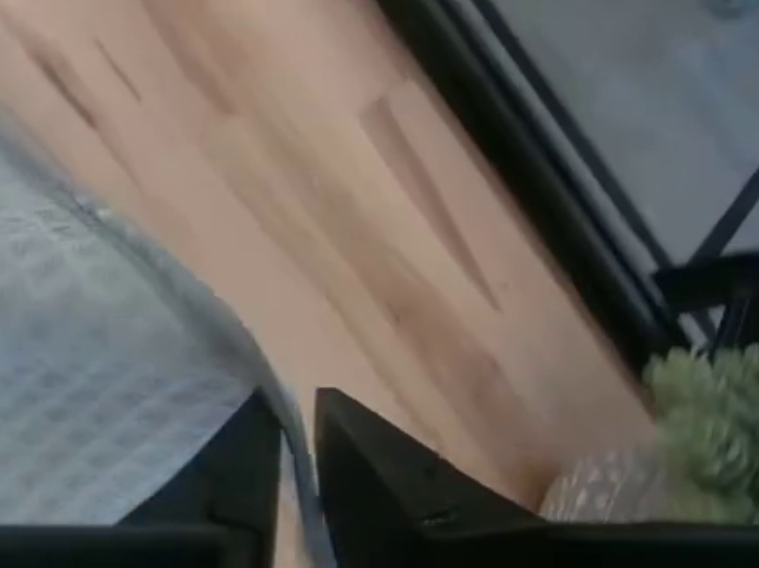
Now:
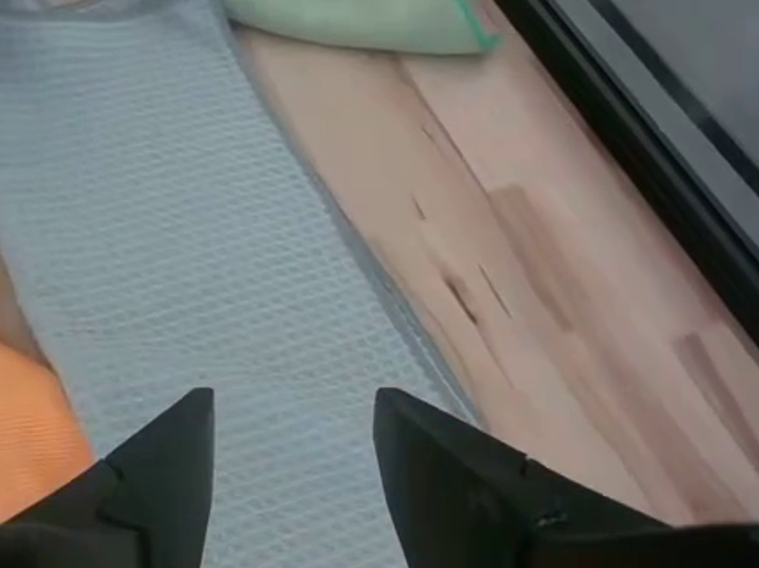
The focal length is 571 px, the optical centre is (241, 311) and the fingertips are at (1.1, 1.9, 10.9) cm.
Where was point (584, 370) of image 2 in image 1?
[258, 170]
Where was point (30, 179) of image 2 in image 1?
out of view
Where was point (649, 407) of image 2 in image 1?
[337, 201]
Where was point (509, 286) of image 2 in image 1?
[139, 60]
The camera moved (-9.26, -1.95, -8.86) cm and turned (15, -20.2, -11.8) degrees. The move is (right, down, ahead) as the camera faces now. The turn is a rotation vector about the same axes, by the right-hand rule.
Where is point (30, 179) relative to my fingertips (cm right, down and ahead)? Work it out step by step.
Match in image 1: out of view, so can't triangulate
Depth ≈ 30.4 cm
Right of the camera = (x − centre x) × depth ÷ focal length = (30 − 241) × 30.4 ÷ 571 = -11.2 cm
Down from the camera = (y − centre y) × depth ÷ focal length = (179 − 311) × 30.4 ÷ 571 = -7.0 cm
From the fingertips = (right, down, depth) − fingertips = (-11.2, -7.0, 30.4) − (1.1, 1.9, 10.9) = (-12.3, -8.9, 19.5) cm
Is that point where the fingertips would close? no
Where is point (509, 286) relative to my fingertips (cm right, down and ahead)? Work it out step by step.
Match in image 1: (139, 60)
Lens distortion: small
With the camera's turn undone = (139, 60) rotated by (-15, 20.2, 11.8) degrees = (378, 228)
Disparity in x = 378 − 509 = -131 px
Pixels from centre = 378 − 241 = 137 px
Depth = (focal length × move right − pixels from centre × move ahead) ÷ disparity = (571 × (-9.26) − 137 × (-8.86)) ÷ (-131) = (-5287.46 − (-1213.82)) ÷ (-131) = -4073.64 ÷ (-131) = 31.1 cm
Right of the camera = (x − centre x) × depth ÷ focal length = (509 − 241) × 31.1 ÷ 571 = 14.6 cm
Down from the camera = (y − centre y) × depth ÷ focal length = (286 − 311) × 31.1 ÷ 571 = -1.4 cm
From the fingertips = (right, down, depth) − fingertips = (14.6, -1.4, 31.1) − (1.1, 1.9, 10.9) = (13.5, -3.3, 20.2) cm
Is that point where the fingertips would close? no
